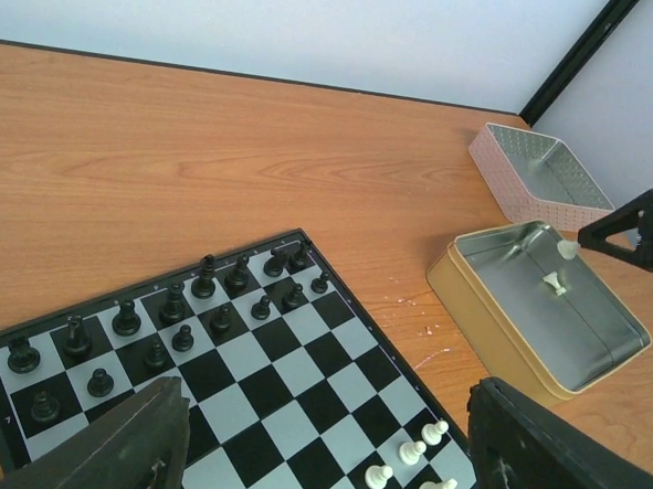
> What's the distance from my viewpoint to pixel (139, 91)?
0.52m
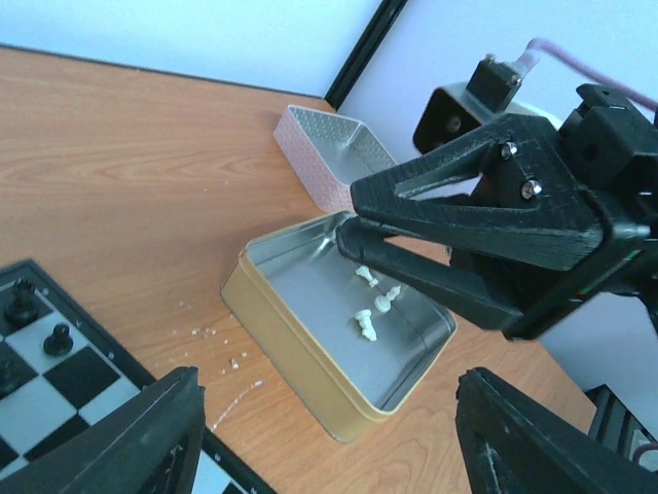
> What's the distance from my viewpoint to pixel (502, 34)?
0.65m
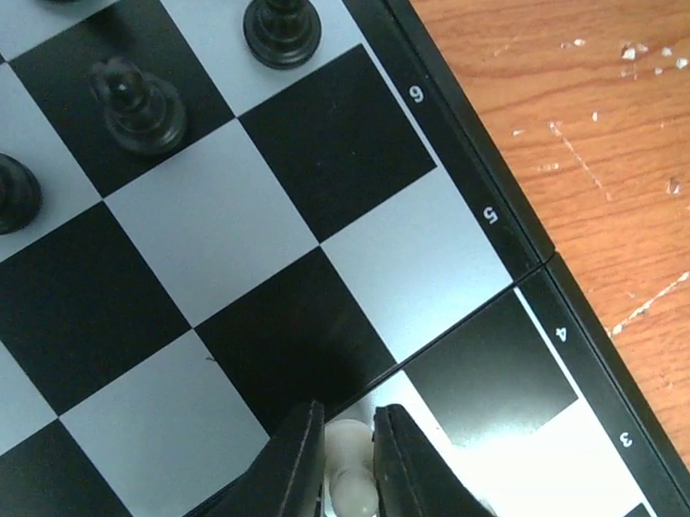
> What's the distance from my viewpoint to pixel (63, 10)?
0.09m
